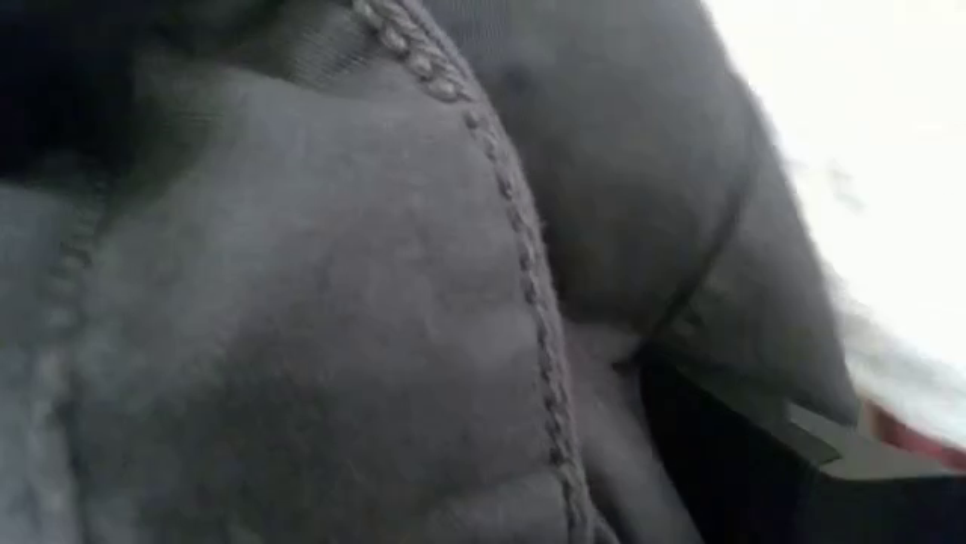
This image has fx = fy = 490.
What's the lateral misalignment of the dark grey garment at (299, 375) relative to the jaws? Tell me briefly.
Something like 3.0 cm left.
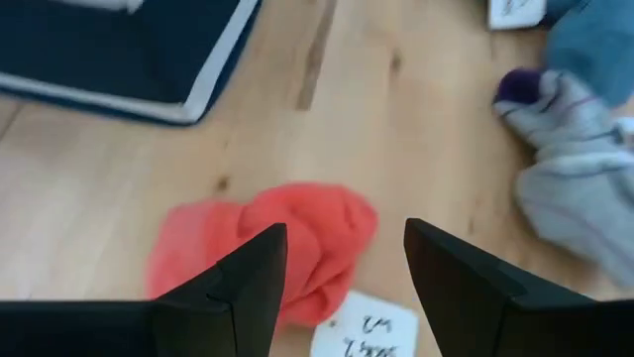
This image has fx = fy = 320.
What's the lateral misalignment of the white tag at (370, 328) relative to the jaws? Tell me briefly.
Something like 1.4 cm right.
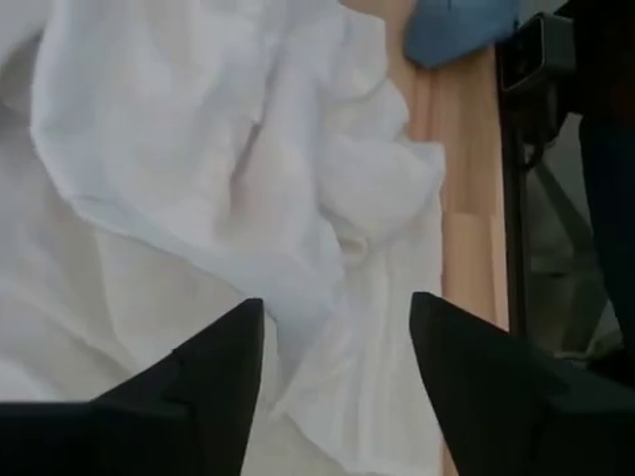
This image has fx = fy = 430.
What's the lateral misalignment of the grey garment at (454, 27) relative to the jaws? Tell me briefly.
Something like 10.2 cm right.
